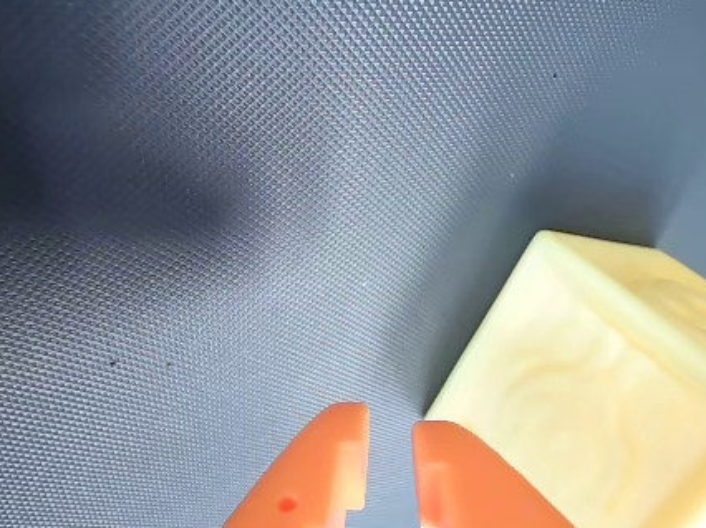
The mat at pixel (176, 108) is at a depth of 120mm.
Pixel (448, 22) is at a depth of 139mm.
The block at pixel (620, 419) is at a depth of 167mm.
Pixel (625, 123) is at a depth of 192mm.
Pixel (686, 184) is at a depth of 232mm.
